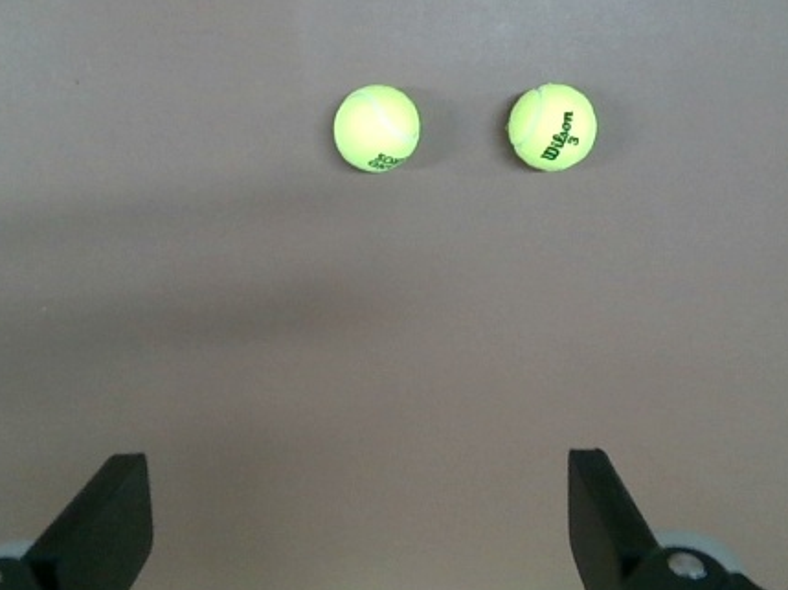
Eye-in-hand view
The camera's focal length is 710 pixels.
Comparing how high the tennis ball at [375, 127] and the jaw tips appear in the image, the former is higher.
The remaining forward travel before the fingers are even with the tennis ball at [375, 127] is 38.2 cm.
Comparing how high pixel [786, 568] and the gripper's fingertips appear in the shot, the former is lower.
